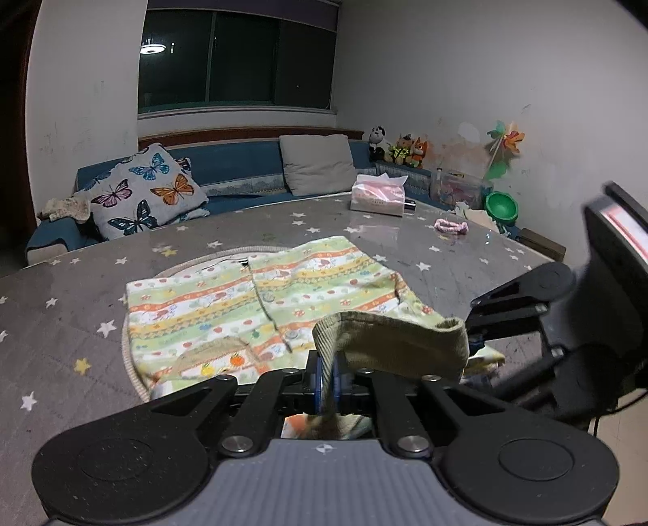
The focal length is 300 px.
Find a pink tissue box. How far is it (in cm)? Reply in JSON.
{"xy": [378, 197], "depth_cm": 65.2}
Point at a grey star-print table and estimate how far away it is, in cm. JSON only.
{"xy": [73, 323], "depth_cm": 26.6}
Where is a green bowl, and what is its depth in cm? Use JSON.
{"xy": [501, 206], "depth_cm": 183.0}
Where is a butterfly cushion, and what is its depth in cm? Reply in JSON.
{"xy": [150, 194], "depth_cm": 128.2}
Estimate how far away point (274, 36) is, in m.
2.175
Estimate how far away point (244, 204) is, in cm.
175.7
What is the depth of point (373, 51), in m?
2.243
